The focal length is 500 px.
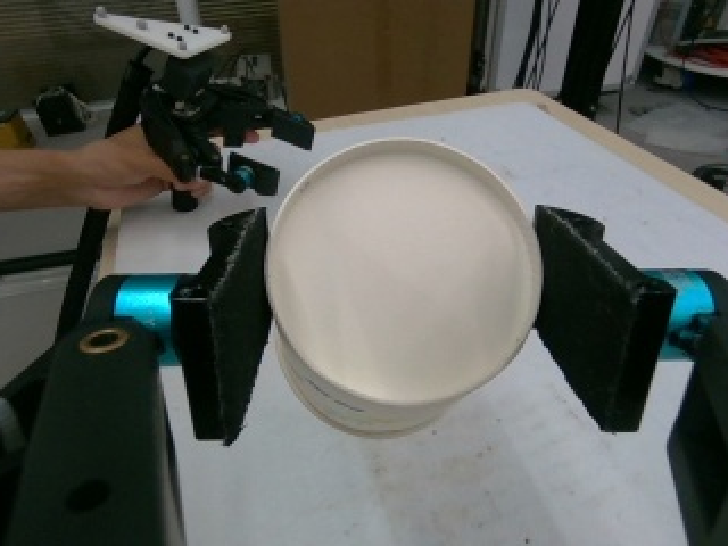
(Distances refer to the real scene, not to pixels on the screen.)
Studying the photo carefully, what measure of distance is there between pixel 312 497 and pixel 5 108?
2.127m

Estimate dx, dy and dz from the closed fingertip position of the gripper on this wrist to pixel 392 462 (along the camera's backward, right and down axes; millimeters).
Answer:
(-149, 7, 94)

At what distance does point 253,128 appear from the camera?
1.423ft

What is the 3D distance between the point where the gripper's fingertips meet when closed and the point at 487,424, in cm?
19.2

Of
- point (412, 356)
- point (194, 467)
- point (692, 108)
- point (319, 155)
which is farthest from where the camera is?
point (692, 108)

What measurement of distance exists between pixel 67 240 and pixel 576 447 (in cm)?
155.5

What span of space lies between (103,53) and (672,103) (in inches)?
97.75

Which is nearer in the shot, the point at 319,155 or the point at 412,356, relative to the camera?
the point at 412,356

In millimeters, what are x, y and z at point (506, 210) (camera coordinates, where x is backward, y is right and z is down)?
(-103, 30, -13)

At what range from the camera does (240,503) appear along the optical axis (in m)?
0.248

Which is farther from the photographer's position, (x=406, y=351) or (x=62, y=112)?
(x=62, y=112)

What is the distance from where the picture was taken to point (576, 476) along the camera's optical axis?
0.252 meters

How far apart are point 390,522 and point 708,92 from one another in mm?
2939

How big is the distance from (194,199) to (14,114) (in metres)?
1.721

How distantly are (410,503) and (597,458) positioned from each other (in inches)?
4.00

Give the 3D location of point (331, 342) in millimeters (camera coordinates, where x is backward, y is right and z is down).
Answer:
(-97, -6, 14)

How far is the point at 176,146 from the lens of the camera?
364 millimetres

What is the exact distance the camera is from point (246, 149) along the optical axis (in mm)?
570

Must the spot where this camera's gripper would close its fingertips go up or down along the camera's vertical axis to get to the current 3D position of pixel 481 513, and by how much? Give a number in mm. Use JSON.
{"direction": "down", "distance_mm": 110}

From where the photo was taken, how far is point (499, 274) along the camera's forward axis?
0.329ft

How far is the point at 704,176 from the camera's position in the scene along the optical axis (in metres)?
1.754

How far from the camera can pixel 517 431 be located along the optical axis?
27.3 centimetres

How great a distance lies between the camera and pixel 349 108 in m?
1.813

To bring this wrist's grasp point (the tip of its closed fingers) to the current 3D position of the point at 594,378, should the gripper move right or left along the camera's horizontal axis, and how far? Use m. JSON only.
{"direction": "right", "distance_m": 0.032}

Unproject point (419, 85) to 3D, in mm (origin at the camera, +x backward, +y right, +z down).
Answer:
(-1874, 212, -713)

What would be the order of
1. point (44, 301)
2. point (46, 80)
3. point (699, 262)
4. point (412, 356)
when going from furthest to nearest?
1. point (46, 80)
2. point (44, 301)
3. point (699, 262)
4. point (412, 356)

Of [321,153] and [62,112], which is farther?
[62,112]
